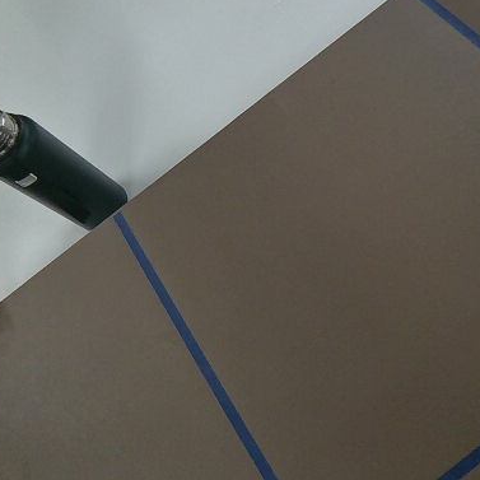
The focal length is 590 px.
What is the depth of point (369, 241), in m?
0.547
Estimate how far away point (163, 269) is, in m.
0.596
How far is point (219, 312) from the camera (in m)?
0.562
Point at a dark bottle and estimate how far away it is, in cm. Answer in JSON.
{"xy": [10, 145], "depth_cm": 58.5}
